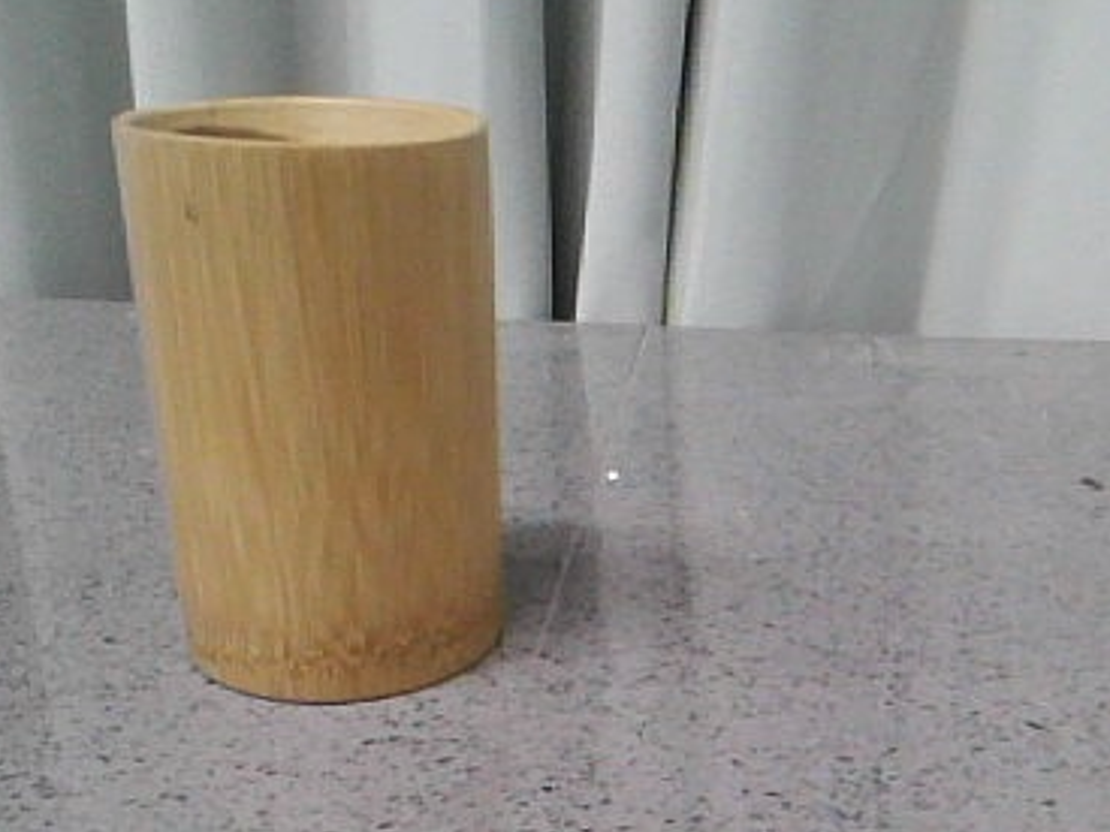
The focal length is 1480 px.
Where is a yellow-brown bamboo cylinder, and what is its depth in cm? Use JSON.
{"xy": [306, 233], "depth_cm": 30.1}
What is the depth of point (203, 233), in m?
0.299
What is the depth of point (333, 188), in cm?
30.0
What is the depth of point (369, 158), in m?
0.302
